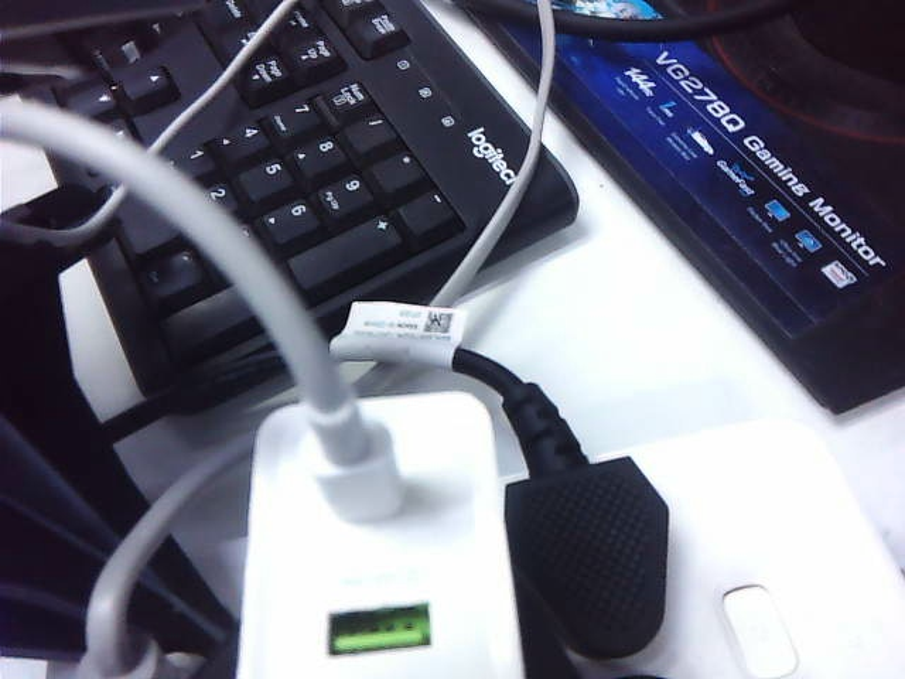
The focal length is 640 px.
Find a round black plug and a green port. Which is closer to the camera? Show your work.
Round black plug: pixel (587, 553), depth ≈ 12.6 cm
Green port: pixel (378, 625), depth ≈ 8.1 cm
Compare the depths: 8.1 < 12.6
Closer to the camera: green port
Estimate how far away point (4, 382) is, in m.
0.117
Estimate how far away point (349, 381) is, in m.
0.196
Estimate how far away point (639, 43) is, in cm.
23.7
